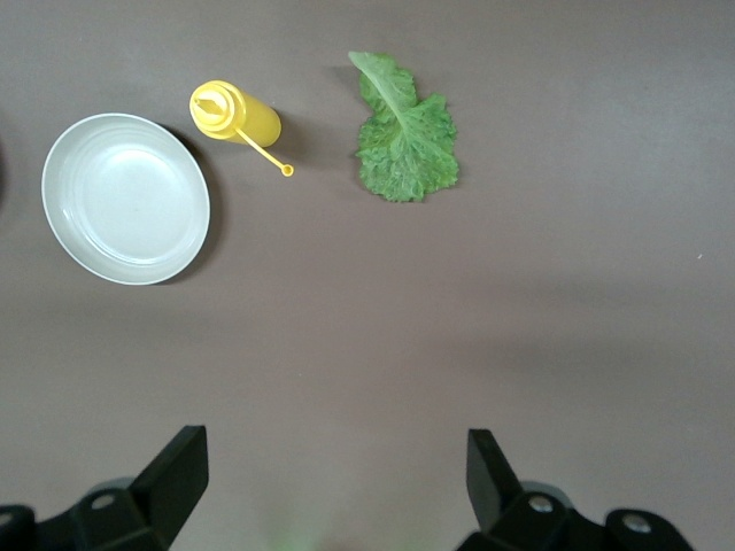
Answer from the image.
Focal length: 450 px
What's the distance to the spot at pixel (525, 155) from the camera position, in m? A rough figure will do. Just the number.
0.50
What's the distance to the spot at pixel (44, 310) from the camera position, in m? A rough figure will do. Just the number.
0.58
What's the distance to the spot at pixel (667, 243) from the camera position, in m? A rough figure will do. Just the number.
0.52
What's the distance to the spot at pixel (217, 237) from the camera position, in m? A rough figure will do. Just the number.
0.54
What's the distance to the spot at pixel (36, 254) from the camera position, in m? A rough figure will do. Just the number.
0.56
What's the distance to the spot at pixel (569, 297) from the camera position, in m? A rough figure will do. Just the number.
0.54
